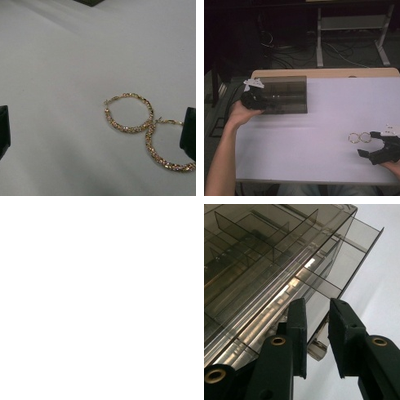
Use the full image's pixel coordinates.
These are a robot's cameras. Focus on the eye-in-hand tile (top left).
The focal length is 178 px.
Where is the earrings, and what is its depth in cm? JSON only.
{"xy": [129, 113], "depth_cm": 16.3}
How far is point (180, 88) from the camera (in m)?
0.169
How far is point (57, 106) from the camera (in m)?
0.184
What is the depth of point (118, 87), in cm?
18.4
